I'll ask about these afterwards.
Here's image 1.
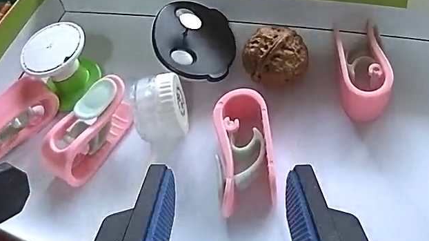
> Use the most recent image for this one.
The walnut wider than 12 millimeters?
Yes
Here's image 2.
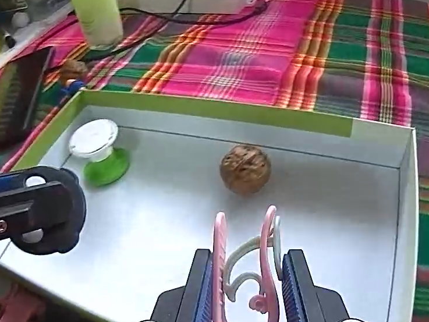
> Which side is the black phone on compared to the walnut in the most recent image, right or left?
Left
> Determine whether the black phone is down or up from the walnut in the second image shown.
Up
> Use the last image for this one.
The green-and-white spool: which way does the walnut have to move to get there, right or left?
Left
